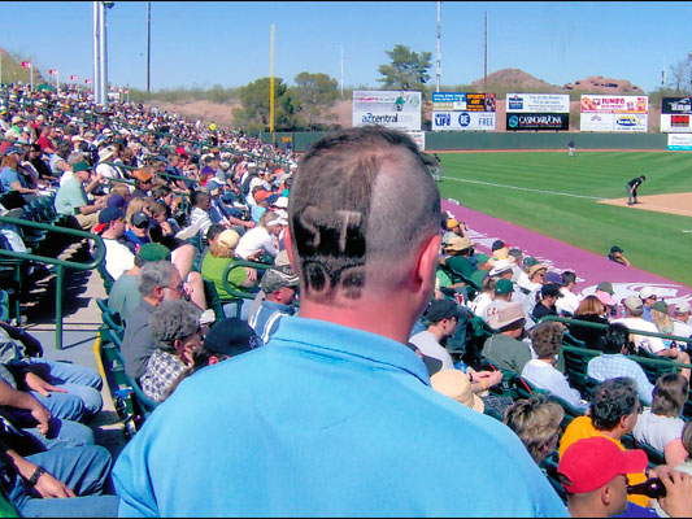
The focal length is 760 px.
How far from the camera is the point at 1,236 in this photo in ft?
23.4

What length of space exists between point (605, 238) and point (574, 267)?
5.41 metres

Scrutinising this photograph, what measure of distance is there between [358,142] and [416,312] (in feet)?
0.95

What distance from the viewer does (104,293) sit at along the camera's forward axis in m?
8.34

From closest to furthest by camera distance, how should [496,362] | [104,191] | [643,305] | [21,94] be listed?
[496,362], [643,305], [104,191], [21,94]

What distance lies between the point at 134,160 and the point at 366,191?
15.0 meters

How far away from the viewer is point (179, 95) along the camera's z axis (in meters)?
60.2

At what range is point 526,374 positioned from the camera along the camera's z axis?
19.2 feet

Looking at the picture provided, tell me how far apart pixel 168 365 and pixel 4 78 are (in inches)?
1136

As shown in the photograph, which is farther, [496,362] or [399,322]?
[496,362]

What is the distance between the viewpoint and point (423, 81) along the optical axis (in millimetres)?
56494

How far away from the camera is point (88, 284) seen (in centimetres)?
865

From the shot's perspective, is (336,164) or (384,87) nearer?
(336,164)

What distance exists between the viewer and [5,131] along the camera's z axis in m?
16.4

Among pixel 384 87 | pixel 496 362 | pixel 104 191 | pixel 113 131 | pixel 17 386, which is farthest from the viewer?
pixel 384 87

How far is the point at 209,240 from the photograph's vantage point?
7.86 meters

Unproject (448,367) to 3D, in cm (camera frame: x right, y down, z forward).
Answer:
(67, 71, 501)

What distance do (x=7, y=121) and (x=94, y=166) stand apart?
7.27 m

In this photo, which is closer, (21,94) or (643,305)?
(643,305)

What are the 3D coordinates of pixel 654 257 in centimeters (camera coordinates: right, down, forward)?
(765, -5, 1893)

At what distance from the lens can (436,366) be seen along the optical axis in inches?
180

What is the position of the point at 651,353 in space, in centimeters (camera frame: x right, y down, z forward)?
(339, 105, 850)

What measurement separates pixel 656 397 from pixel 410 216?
4388mm
